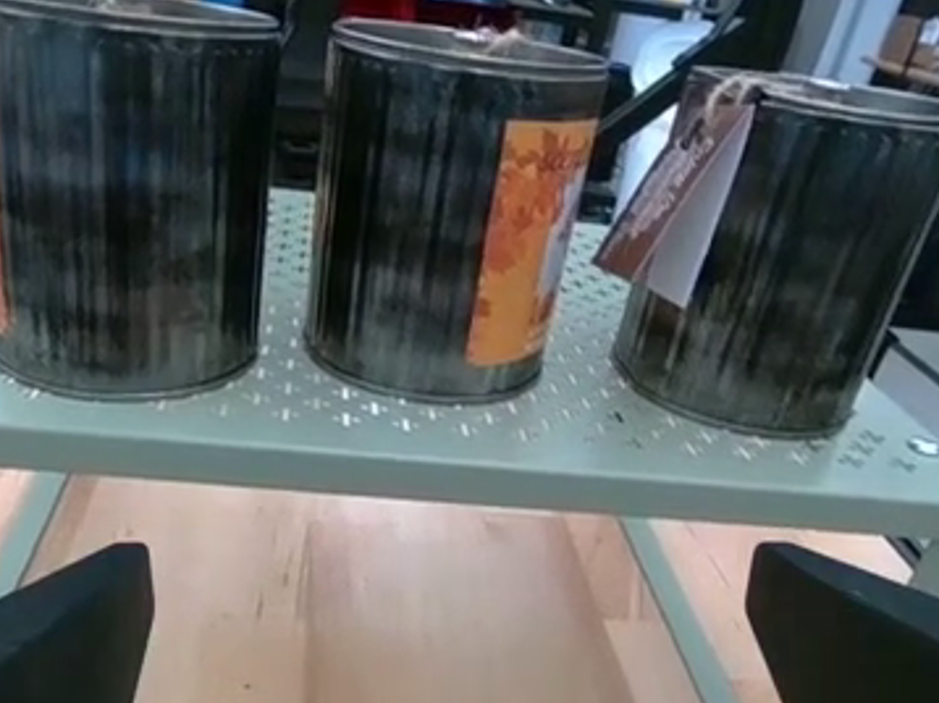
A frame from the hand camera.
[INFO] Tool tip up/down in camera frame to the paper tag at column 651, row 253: up
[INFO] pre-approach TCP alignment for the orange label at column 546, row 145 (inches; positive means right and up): [1, 2]
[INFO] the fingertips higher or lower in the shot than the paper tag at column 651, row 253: lower
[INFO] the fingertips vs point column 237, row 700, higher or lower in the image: higher
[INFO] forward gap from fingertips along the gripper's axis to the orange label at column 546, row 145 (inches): 5
